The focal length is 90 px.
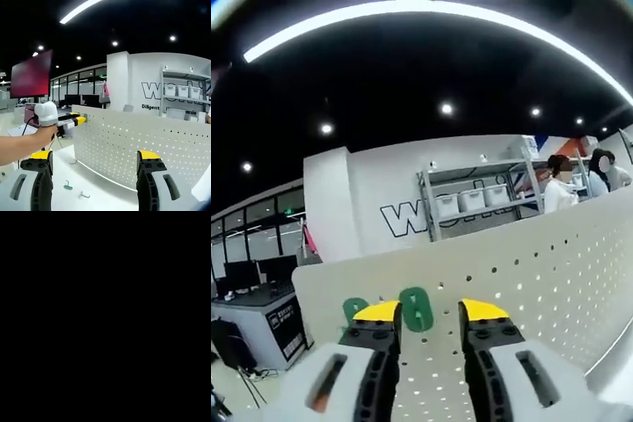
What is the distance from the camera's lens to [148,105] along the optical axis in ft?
8.056

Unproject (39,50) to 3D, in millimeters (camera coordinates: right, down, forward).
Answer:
(-2414, -2129, 2367)

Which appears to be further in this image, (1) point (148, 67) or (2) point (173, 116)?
(1) point (148, 67)

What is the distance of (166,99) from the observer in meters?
2.127

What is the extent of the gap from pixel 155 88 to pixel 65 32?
304.6cm

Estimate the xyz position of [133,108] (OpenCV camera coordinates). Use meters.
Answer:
(0.786, 0.090, 2.575)

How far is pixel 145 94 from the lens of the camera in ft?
8.201

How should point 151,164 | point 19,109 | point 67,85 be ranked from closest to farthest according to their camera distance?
point 151,164, point 19,109, point 67,85

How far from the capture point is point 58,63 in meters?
3.935

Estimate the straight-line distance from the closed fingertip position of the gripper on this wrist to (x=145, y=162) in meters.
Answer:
0.070

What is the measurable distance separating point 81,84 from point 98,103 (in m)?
2.015

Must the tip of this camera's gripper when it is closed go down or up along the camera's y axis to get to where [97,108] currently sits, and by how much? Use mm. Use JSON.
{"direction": "up", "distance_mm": 46}

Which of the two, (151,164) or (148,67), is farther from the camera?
(148,67)

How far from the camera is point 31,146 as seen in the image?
196 millimetres

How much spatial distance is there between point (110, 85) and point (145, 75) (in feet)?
3.682

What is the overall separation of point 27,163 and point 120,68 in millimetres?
2812

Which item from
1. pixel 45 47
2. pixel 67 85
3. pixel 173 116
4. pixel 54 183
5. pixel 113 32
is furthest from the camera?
pixel 67 85

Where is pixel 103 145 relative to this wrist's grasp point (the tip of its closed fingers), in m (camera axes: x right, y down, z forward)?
(0.000, 0.114, 0.252)

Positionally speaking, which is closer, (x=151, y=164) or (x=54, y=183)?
(x=151, y=164)

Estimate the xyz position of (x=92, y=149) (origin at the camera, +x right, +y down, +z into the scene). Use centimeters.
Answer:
(-6.0, 21.9, 42.1)

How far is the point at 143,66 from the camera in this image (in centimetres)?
243.4

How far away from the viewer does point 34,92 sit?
0.539m

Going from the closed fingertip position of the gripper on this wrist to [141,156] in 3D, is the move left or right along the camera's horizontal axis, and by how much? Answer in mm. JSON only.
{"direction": "right", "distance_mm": 45}

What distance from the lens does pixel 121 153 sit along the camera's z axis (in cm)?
33.1

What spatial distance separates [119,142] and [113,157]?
0.273 feet

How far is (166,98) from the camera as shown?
2.132m

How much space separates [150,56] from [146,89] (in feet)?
3.425
